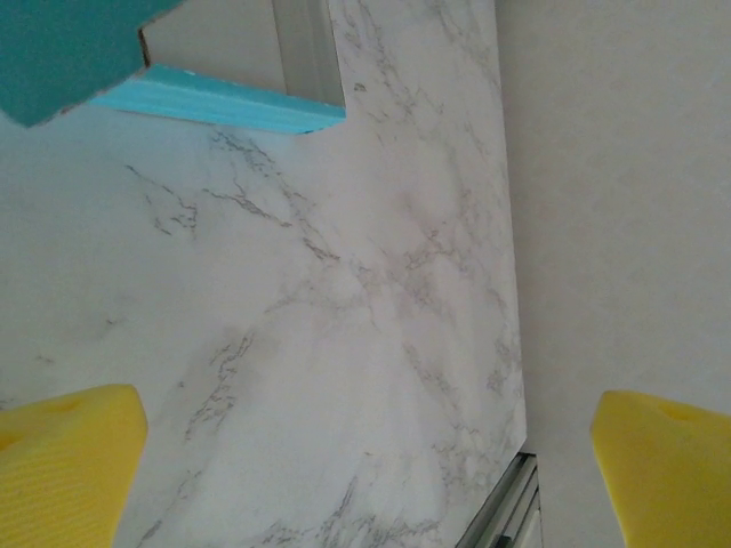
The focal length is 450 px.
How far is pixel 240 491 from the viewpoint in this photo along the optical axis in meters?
0.156

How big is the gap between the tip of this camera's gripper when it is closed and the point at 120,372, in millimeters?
73

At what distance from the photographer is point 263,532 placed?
164mm

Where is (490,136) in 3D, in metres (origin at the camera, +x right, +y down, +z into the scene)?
(0.155, -0.166, 0.545)

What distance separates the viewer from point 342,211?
0.231 meters

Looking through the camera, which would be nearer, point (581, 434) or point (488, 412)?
point (488, 412)

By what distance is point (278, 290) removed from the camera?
0.183 metres

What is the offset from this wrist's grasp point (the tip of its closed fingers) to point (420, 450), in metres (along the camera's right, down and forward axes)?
(0.036, 0.088, 0.198)

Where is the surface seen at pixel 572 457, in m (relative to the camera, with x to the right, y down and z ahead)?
(0.290, 0.258, 0.617)

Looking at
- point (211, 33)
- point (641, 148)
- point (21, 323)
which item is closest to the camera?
point (21, 323)

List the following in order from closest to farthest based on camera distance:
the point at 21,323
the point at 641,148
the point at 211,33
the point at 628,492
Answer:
1. the point at 628,492
2. the point at 21,323
3. the point at 211,33
4. the point at 641,148

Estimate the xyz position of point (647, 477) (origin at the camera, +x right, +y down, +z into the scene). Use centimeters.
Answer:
(5.0, 3.6, 7.8)

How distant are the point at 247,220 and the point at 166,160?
3.8 cm

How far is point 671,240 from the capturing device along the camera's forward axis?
1.861ft

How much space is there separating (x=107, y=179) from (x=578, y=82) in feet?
2.217

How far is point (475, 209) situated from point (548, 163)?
10.04 inches

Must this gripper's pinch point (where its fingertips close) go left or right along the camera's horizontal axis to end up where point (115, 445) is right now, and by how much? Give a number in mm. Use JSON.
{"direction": "left", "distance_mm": 49}

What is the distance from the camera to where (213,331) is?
0.152m

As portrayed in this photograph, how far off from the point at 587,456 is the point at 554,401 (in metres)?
0.082

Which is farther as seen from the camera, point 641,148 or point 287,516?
point 641,148

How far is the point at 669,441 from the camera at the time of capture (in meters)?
0.072

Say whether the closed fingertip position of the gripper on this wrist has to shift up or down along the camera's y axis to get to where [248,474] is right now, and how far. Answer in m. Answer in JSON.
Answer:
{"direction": "down", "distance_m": 0.043}

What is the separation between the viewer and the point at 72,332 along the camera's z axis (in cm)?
11.2

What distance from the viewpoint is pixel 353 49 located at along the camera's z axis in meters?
0.256

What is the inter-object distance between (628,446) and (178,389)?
0.395 feet

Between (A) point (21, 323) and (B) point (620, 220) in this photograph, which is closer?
(A) point (21, 323)

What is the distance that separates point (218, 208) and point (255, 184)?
23 millimetres
